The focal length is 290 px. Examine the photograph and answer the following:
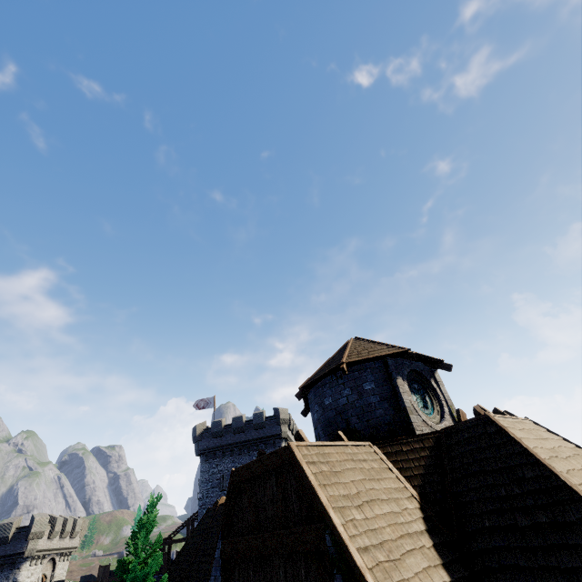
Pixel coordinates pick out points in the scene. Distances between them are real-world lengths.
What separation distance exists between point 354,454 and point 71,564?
372ft

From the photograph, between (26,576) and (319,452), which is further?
(26,576)

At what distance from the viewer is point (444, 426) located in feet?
33.8

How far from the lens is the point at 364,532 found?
18.5ft

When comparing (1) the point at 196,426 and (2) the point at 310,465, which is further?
(1) the point at 196,426

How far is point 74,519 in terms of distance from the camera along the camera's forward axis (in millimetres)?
36938

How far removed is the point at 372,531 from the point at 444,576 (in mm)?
1430

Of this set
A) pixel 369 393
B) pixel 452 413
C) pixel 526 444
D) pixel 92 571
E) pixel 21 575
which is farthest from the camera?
pixel 92 571

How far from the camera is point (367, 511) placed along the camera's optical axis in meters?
6.16

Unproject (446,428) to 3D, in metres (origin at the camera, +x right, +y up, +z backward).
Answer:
(4.55, -4.05, -8.55)

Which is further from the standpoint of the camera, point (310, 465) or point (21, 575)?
point (21, 575)

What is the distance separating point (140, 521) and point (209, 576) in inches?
343

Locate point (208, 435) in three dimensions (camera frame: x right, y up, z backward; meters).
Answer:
(-9.80, -17.17, -34.66)

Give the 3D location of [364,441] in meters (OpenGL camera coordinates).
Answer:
(2.37, -4.87, -9.42)

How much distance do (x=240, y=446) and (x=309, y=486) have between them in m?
31.2

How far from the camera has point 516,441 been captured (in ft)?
22.4

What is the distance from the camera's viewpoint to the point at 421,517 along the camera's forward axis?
6711 mm

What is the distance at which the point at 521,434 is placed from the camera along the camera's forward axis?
24.4 feet

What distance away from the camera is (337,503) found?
19.7 ft

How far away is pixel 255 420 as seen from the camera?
1353 inches

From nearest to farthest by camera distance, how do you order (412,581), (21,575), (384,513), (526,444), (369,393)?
(412,581) < (384,513) < (526,444) < (369,393) < (21,575)

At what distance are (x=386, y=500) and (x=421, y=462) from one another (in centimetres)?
192

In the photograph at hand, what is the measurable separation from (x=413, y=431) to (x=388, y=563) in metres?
4.39
